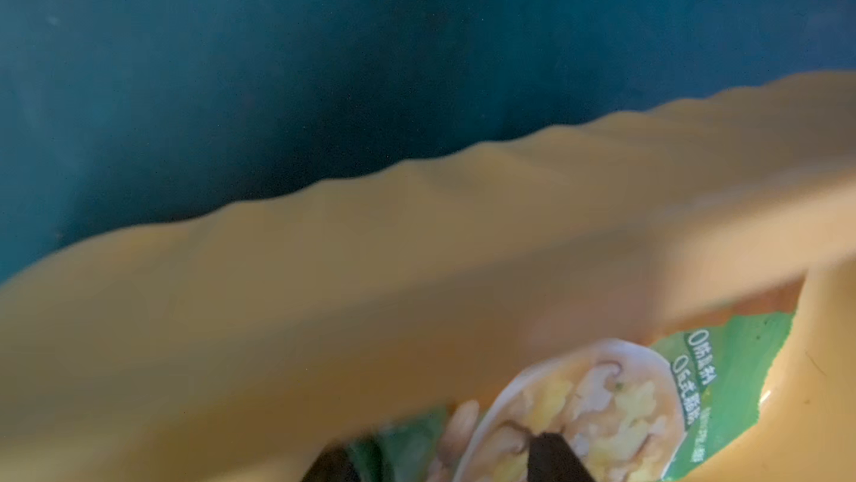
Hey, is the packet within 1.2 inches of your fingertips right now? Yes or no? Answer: No.
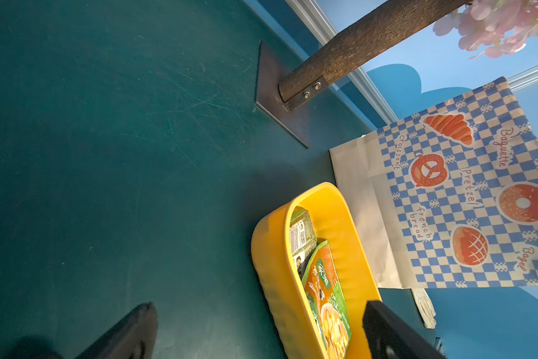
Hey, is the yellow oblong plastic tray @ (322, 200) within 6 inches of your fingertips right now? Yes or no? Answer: No.
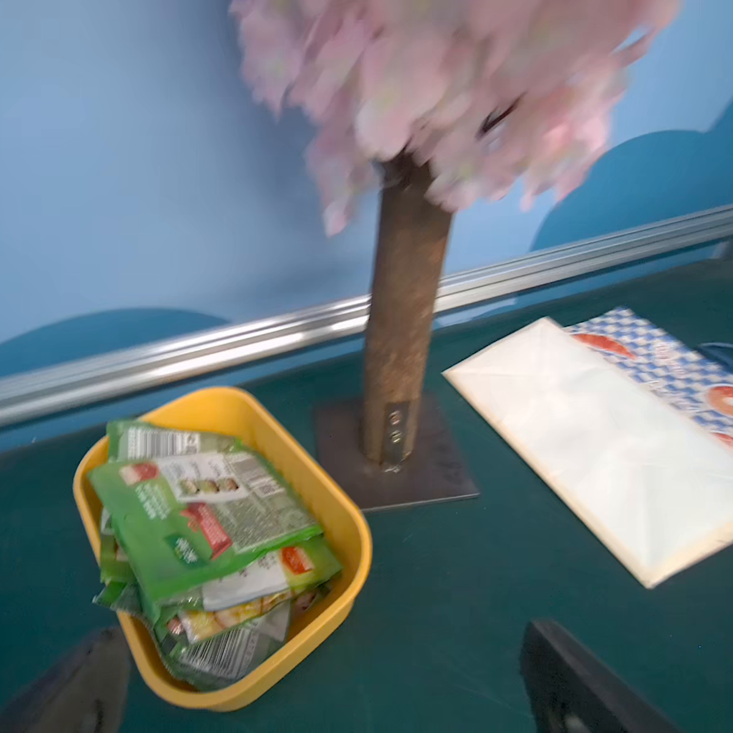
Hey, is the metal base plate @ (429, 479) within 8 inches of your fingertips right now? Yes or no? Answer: No.
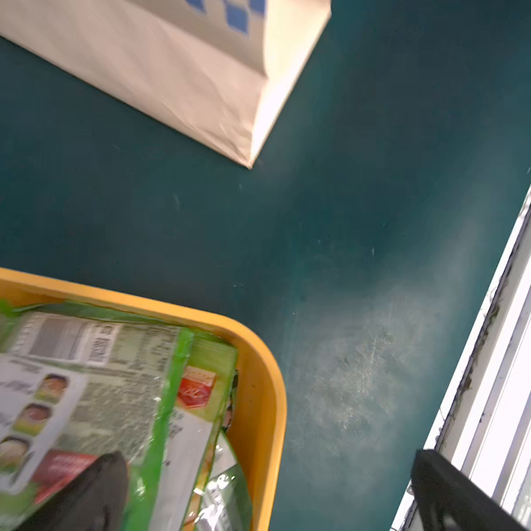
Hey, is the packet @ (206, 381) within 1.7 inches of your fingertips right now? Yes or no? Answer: No.
